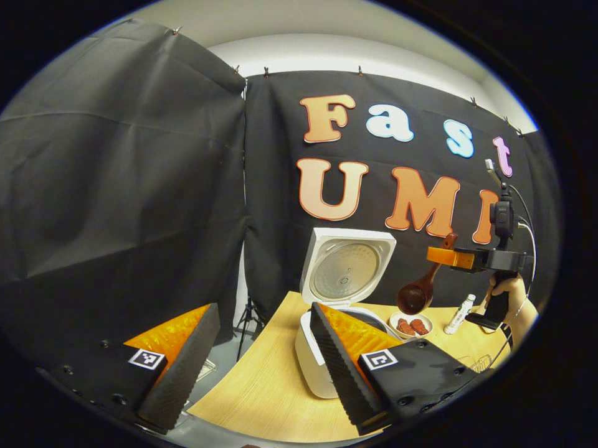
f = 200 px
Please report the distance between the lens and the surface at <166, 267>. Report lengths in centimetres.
55.7cm
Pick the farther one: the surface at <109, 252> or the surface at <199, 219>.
the surface at <199, 219>
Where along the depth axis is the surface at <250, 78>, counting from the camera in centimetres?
86.9cm
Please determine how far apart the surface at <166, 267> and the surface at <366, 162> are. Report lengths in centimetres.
92.2cm
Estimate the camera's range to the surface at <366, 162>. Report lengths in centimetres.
80.3cm
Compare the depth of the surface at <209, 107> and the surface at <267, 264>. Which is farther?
the surface at <267, 264>
